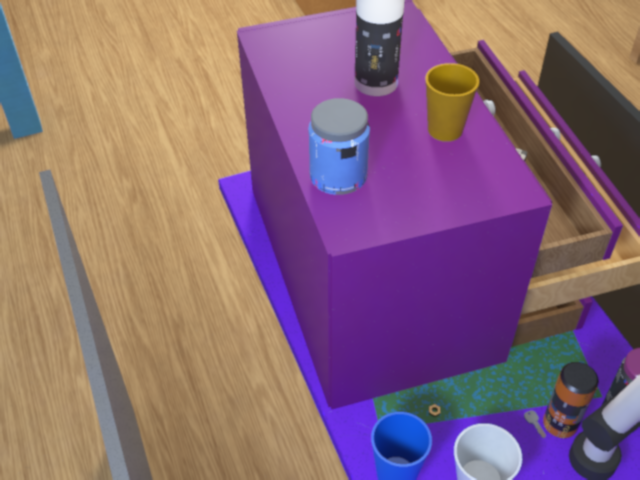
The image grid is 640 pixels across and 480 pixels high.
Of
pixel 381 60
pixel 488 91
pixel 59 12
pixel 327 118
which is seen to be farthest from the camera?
pixel 59 12

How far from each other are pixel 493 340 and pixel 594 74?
63.8cm

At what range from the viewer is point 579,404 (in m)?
1.154

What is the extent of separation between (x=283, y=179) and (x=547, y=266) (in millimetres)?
402

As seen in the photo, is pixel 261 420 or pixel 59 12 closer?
pixel 261 420

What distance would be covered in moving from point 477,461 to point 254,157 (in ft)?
2.074

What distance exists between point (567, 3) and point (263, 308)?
6.212 feet

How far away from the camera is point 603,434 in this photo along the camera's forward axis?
110.3cm

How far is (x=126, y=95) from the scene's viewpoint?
291.4 centimetres

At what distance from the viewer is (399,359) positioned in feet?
3.998

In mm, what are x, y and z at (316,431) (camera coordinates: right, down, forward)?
(-9, 472, 2028)

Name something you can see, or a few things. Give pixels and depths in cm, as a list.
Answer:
- jar [339,146]: 100.0 cm
- cup [448,107]: 108.0 cm

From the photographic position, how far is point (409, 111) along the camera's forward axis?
3.865 feet

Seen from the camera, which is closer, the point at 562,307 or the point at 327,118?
the point at 327,118

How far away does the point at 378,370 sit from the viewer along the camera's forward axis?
122.4cm

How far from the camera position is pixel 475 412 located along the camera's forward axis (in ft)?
4.143

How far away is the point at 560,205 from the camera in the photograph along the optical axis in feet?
4.227

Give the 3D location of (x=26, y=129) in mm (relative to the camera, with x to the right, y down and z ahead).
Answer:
(-982, -370, 2751)
